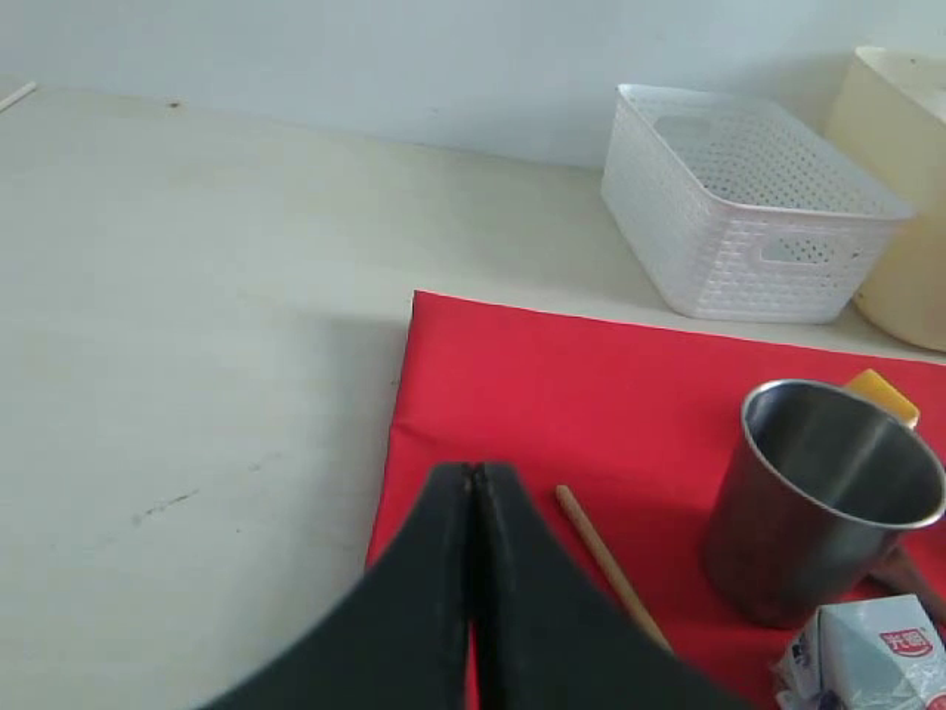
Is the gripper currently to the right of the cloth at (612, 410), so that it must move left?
Nope
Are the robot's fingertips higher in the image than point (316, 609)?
Yep.
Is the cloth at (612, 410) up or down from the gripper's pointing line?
For pointing at the cloth at (612, 410), the required vertical shift in the gripper's frame is down.
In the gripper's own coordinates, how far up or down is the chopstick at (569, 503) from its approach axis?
The up/down offset of the chopstick at (569, 503) from the tool axis, in the gripper's own frame, is 12.4 cm down.
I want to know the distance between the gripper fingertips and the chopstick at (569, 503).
The distance from the fingertips to the chopstick at (569, 503) is 22.6 cm.
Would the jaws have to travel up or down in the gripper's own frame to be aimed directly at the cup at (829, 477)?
For pointing at the cup at (829, 477), the required vertical shift in the gripper's own frame is down.
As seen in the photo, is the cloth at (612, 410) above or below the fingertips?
The cloth at (612, 410) appears above the fingertips in the photo.
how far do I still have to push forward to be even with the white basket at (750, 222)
Counting only the direction the gripper points, the white basket at (750, 222) is ahead of the jaw tips by 33.4 cm.
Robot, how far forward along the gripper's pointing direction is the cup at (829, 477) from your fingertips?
Along the gripper's pointing direction, the cup at (829, 477) lies ahead of the fingertips by 17.5 cm.
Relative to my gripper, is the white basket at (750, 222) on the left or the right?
Aligning the TCP with the white basket at (750, 222) requires a shift to the right.
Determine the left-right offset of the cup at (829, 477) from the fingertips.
With respect to the gripper tips, the lateral displacement of the cup at (829, 477) is 15.5 cm right.
